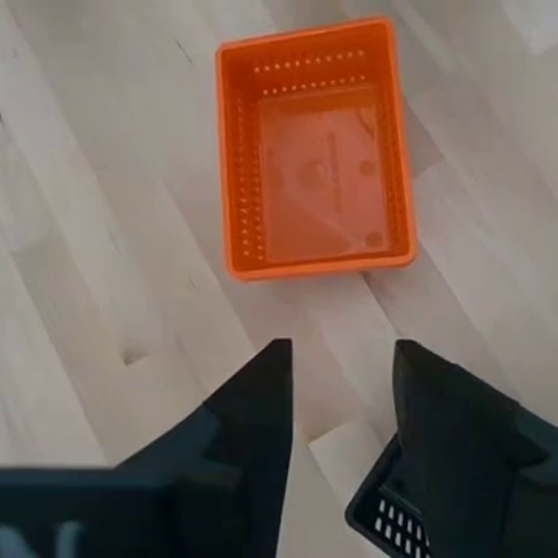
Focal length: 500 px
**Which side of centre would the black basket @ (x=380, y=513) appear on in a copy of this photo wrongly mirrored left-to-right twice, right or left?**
Right.

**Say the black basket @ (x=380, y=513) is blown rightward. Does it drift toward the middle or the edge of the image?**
The edge.

